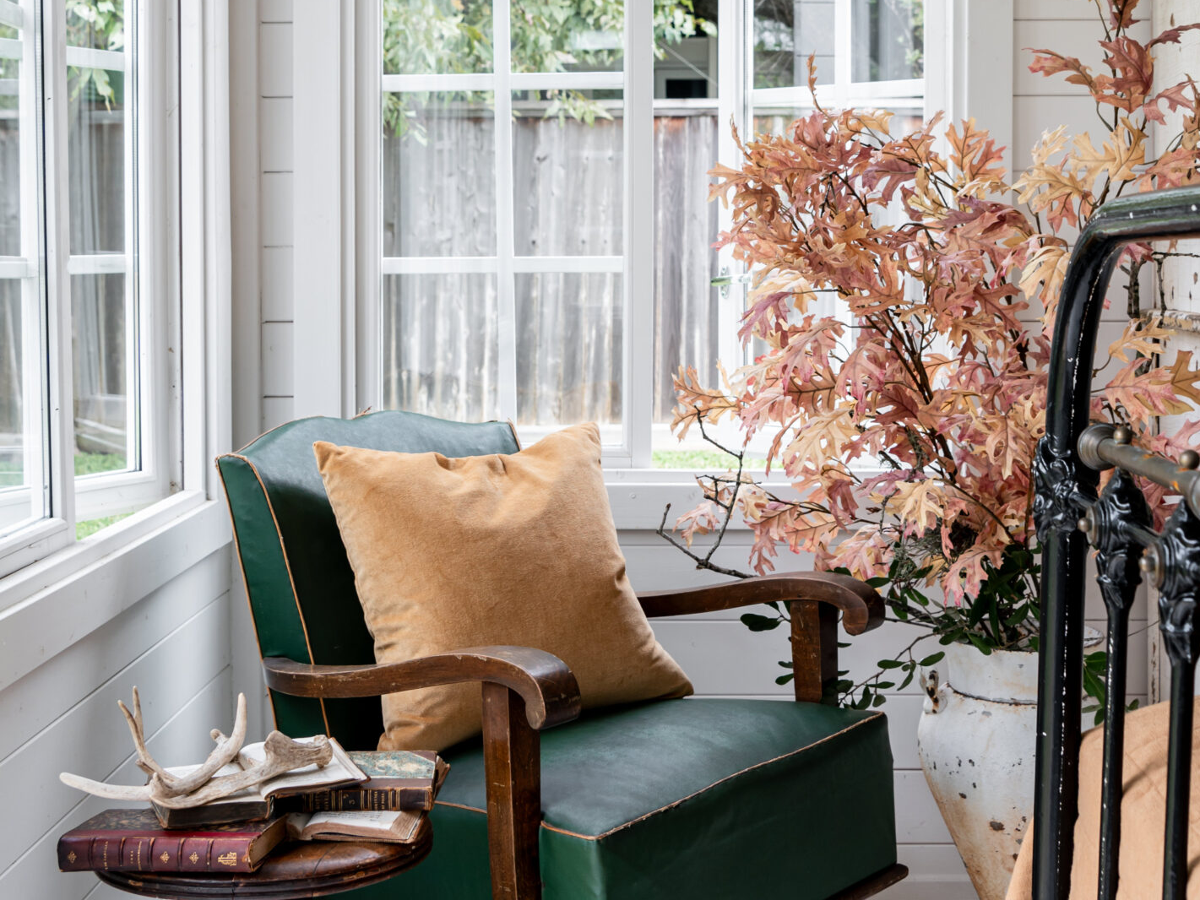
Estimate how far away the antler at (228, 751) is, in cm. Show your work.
Opposite edges: (61, 779), (333, 746)
Real size ≈ 30.1 cm
Apparent size = sqrt((333 - 61)^2 + (779 - 746)^2) = 274 px
Focal length ≈ 1450 px
Distance from the camera = focal length * real size / apparent size = 1450 * 30.1 / 274 = 159.3 cm
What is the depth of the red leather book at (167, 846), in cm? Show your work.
Opposite edges: (60, 837), (276, 846)
Real size ≈ 22.8 cm
Apparent size = sqrt((276 - 60)^2 + (846 - 837)^2) = 216 px
Distance from the camera = focal length * real size / apparent size = 1450 * 22.8 / 216 = 153.1 cm
